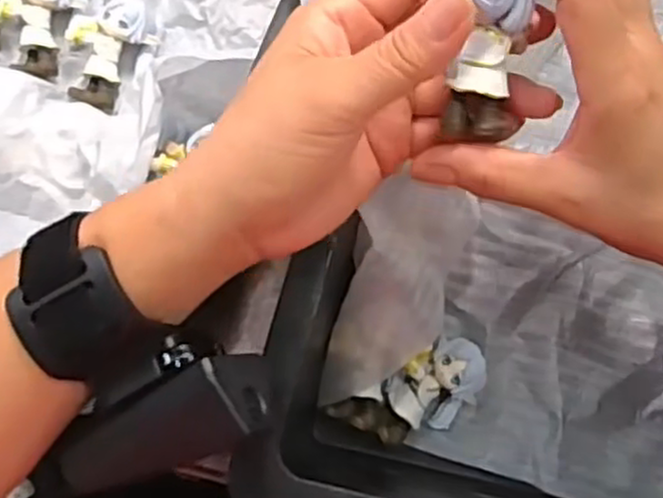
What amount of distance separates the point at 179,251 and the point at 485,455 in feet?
0.672

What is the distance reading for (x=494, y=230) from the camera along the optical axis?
1.277 feet

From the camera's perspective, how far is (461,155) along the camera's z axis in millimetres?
253

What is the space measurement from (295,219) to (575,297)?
0.194 meters

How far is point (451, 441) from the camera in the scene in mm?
374

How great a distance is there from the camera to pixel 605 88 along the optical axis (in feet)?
0.731

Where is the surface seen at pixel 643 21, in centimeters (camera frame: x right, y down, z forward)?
(10.9, -7.9, 23.1)

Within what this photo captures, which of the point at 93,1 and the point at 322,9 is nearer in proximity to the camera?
the point at 322,9

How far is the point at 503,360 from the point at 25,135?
267 millimetres

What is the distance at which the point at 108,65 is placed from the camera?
39.8cm

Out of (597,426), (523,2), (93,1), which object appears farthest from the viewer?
(93,1)

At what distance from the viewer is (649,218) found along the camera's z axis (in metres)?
0.242

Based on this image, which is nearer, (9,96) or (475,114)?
(475,114)

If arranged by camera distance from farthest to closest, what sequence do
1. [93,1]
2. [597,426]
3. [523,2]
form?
[93,1], [597,426], [523,2]

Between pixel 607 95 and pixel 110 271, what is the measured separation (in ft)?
0.557

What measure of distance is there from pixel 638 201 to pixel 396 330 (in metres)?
0.151

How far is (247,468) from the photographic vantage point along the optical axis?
29.5cm

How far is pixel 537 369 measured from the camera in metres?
0.372

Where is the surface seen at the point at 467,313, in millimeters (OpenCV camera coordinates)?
(74, 34, 378)

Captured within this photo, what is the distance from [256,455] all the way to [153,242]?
0.101 m

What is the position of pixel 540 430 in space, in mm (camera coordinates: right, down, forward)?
(107, 90, 362)

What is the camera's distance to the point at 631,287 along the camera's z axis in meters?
0.384
